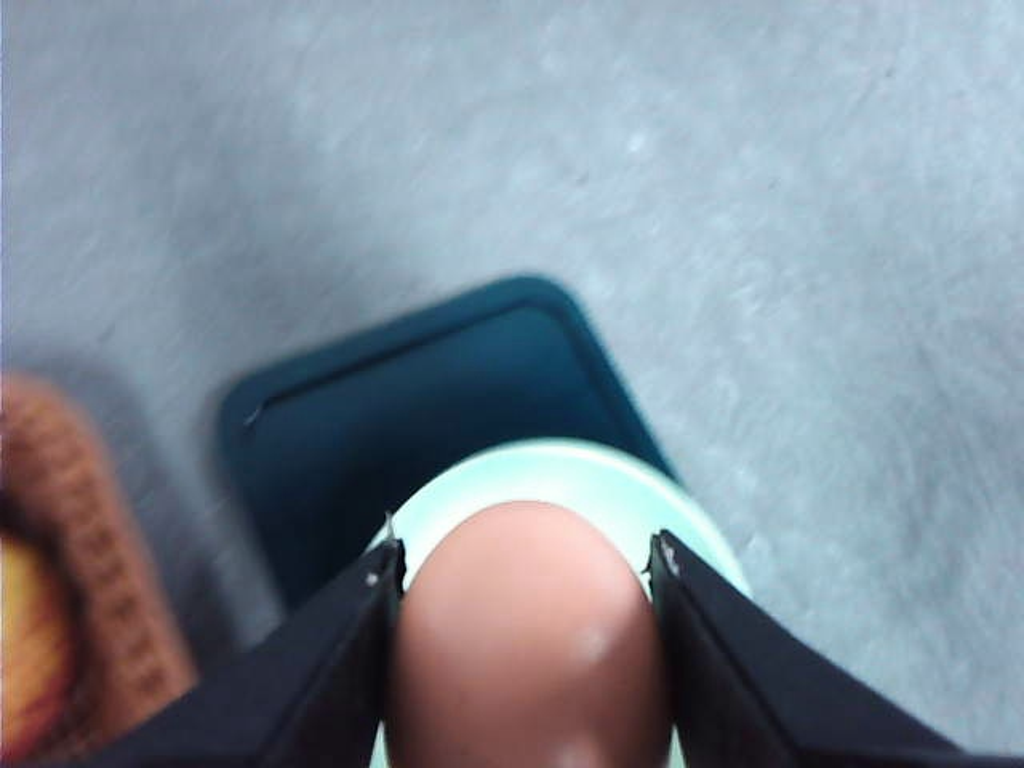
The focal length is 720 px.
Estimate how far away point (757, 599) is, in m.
0.31
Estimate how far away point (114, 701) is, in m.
0.21
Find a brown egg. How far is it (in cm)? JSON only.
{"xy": [528, 663], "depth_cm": 9.8}
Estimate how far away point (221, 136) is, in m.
0.34
